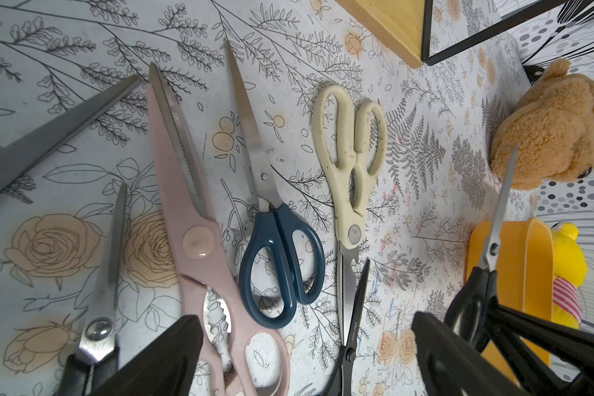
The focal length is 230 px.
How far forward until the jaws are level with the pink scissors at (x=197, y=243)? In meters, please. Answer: 0.037
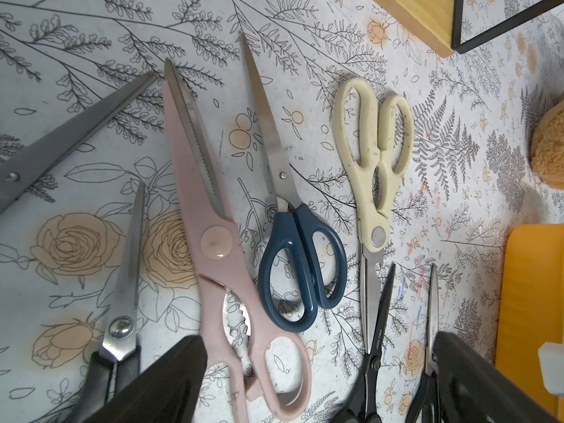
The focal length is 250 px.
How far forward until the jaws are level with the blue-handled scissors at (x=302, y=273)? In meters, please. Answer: 0.057
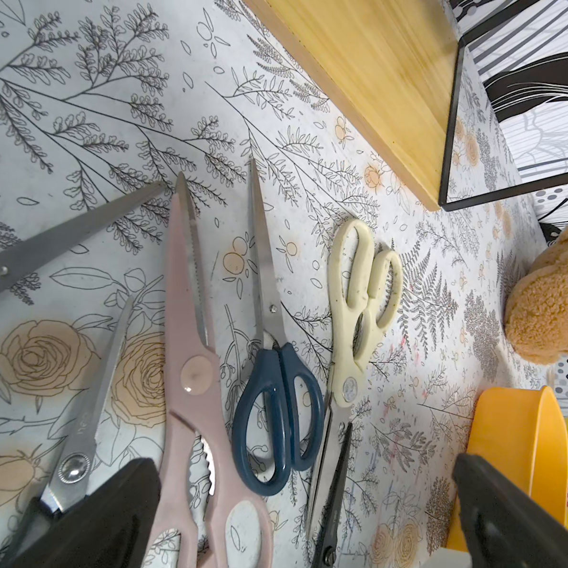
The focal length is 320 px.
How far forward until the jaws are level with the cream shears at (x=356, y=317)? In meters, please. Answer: 0.129
